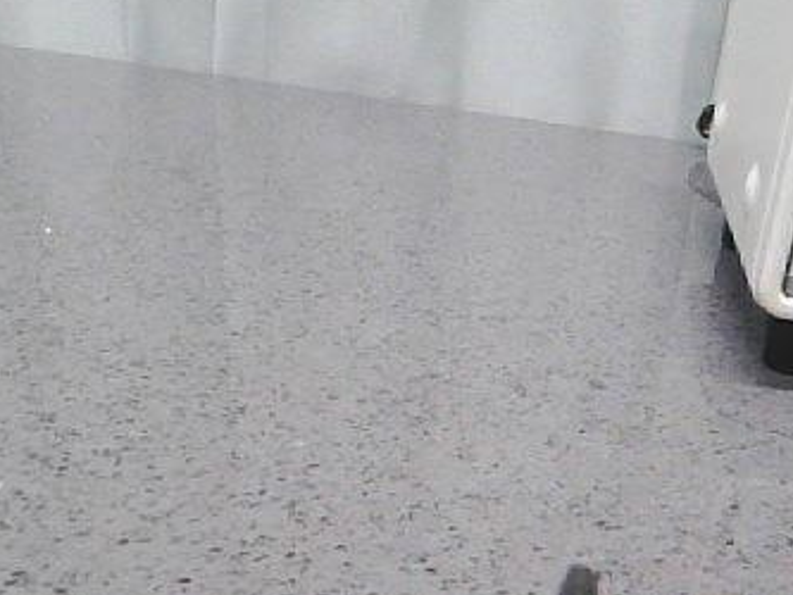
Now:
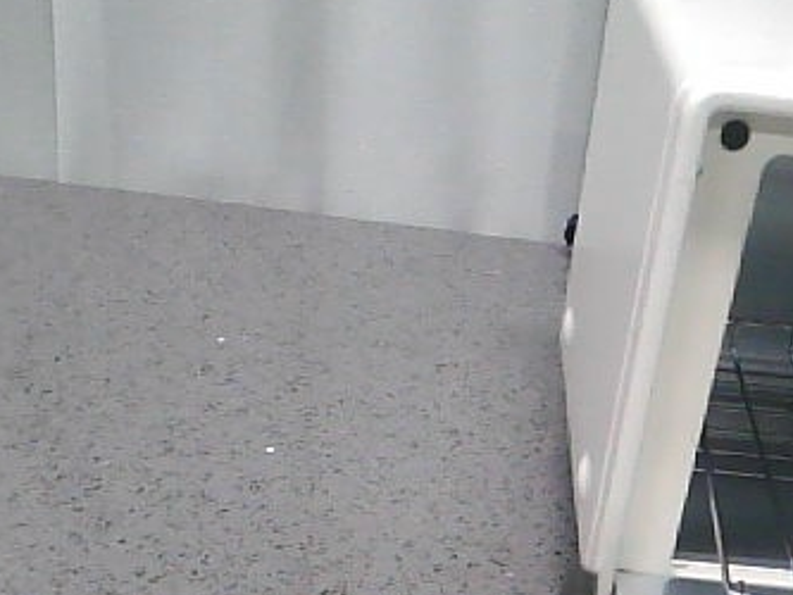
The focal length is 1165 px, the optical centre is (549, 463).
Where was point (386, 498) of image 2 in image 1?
[537, 275]
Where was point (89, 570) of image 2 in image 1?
[255, 291]
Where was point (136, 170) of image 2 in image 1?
[285, 66]
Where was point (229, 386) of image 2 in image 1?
[379, 201]
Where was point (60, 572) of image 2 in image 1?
[228, 290]
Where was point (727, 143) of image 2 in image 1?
out of view
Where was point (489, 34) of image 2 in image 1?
out of view
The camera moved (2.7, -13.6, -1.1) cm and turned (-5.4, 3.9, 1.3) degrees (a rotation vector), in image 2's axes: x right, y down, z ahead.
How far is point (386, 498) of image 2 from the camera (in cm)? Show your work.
Match in image 1: (537, 275)
Lens distortion: small
Without the rotation = (537, 275) rotated by (5.4, -3.9, -1.3) degrees = (451, 161)
Shift in y = 161 − 498 = -337 px
Pixels from centre = 161 − 463 = -302 px
Depth = (focal length × move down − pixels from centre × move ahead) / shift = (1165 × (-13.6) − (-302) × (-1.1)) / (-337) = (-15844 − 332.2) / (-337) = -16176.2 / (-337) = 48.0 cm
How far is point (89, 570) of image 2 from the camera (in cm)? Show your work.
Match in image 1: (255, 291)
Lens distortion: small
Without the rotation = (255, 291) rotated by (5.4, -3.9, -1.3) degrees = (157, 180)
Shift in y = 180 − 570 = -390 px
Pixels from centre = 180 − 463 = -283 px
Depth = (focal length × move down − pixels from centre × move ahead) / shift = (1165 × (-13.6) − (-283) × (-1.1)) / (-390) = (-15844 − 311.3) / (-390) = -16155.3 / (-390) = 41.4 cm
